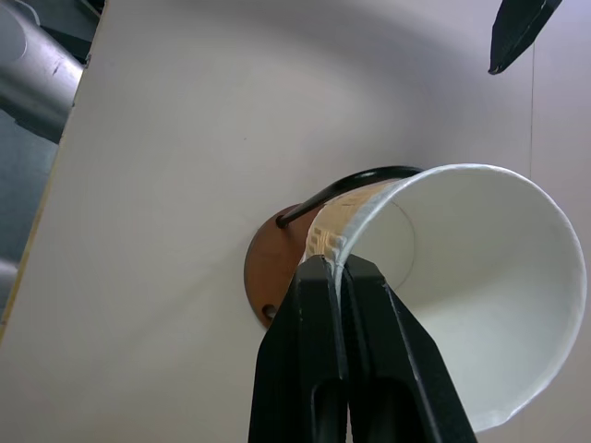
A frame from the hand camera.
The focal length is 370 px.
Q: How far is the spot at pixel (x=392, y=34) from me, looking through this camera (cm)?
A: I'd say 34.2 cm.
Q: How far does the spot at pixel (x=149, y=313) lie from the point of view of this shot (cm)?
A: 23.7 cm, roughly.
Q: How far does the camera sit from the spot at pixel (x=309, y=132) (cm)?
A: I'd estimate 29.7 cm.
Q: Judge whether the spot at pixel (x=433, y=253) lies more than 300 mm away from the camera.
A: No
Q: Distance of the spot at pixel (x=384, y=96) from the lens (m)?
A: 0.329 m or so.
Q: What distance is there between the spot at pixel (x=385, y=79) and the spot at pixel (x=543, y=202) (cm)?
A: That's roughly 27.6 cm.
